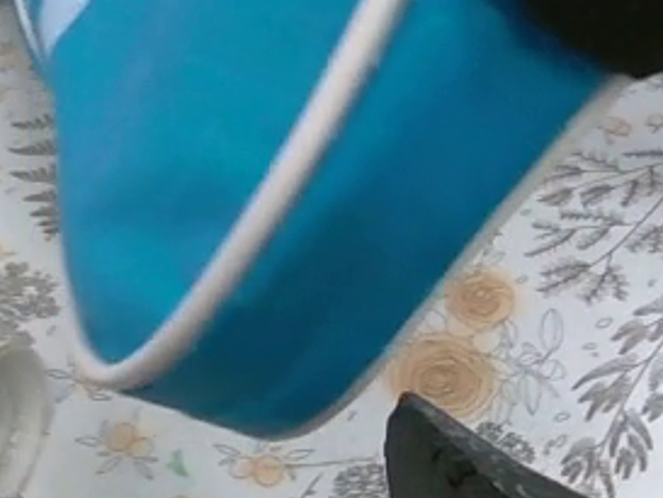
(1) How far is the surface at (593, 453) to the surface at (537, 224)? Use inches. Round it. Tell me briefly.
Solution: About 4 in apart.
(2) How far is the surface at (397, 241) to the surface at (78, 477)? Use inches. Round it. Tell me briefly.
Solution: About 12 in apart.
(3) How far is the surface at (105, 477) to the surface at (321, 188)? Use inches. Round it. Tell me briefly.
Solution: About 12 in apart.
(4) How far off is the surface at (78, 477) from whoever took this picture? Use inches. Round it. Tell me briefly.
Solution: 14 in, roughly.
